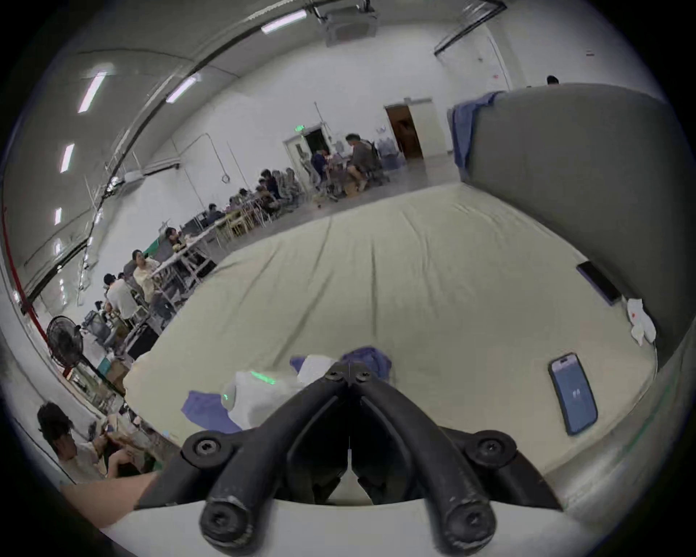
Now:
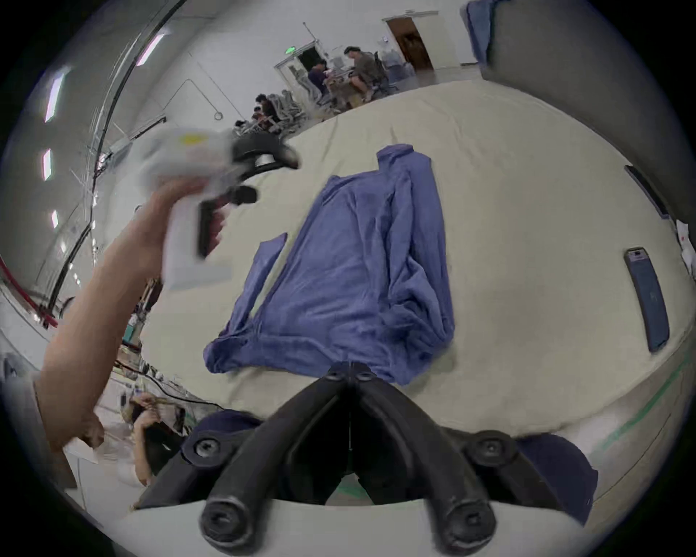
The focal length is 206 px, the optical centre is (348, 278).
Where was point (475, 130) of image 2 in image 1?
[441, 257]
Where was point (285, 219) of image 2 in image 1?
[279, 327]
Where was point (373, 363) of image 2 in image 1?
hidden
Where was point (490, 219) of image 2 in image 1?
[432, 353]
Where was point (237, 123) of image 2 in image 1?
[241, 191]
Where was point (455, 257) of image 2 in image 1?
[401, 383]
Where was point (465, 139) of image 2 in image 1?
[430, 268]
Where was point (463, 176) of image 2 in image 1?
[420, 310]
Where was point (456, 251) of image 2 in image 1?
[402, 378]
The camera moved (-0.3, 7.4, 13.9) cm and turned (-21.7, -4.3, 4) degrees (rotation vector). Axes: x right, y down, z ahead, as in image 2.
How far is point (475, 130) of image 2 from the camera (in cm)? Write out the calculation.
Match in image 1: (441, 257)
Lens distortion: too large to triangulate
Estimated depth ≈ 36.8 cm
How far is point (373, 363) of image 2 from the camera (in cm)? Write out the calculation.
Match in image 1: hidden, so can't triangulate
Estimated depth ≈ 22.3 cm
